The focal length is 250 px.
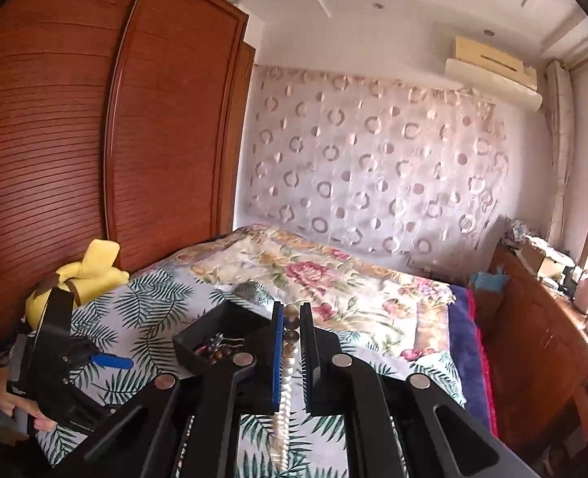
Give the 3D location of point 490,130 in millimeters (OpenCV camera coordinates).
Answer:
(1604, -903, 1439)

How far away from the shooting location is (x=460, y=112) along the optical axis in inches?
59.77

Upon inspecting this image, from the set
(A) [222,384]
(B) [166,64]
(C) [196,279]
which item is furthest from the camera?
(B) [166,64]

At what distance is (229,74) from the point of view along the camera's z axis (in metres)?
1.197

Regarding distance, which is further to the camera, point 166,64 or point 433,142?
point 433,142

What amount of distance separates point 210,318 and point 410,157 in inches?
77.66

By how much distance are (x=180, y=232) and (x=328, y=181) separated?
4.449 feet

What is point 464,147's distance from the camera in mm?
1584

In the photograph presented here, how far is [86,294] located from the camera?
556 millimetres

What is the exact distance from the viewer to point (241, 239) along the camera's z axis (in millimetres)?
1437

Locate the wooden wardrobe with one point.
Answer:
[88,135]

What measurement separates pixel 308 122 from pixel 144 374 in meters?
2.206

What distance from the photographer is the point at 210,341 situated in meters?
0.376

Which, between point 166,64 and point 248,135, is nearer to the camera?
point 166,64

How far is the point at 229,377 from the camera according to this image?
6.8 centimetres

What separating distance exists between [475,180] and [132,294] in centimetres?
223.9

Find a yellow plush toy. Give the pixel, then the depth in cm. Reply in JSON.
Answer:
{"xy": [84, 270], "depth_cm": 55.7}

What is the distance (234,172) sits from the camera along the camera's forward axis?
2.385 metres

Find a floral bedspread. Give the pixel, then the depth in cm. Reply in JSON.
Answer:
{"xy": [326, 274], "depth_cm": 130.3}

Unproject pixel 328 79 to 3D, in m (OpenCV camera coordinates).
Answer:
(0.308, -1.411, 1.890)

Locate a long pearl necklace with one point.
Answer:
(287, 377)
